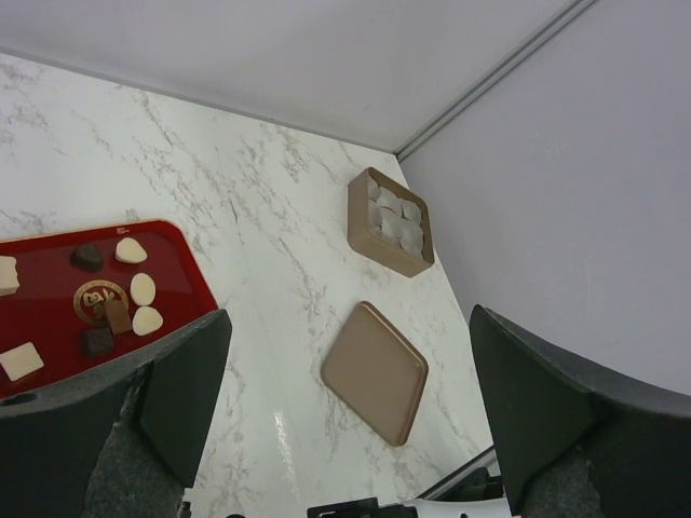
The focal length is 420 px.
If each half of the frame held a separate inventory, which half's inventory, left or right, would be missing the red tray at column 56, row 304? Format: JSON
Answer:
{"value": "right"}
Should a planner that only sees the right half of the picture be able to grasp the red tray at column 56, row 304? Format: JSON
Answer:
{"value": "no"}
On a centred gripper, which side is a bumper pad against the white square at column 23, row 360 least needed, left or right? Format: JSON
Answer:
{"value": "right"}
